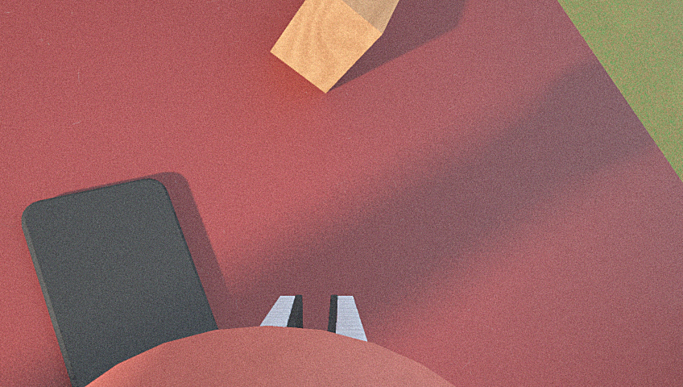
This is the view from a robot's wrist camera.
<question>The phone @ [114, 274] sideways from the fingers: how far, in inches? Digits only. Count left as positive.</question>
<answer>4.0</answer>
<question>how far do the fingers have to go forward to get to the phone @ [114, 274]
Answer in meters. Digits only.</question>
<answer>0.077</answer>
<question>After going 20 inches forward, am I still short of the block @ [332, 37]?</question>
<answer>Nope</answer>
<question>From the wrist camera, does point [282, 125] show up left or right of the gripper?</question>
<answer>left</answer>
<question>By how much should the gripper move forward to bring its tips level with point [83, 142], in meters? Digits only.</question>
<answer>0.109</answer>
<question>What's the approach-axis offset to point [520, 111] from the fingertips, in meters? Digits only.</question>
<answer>0.347</answer>
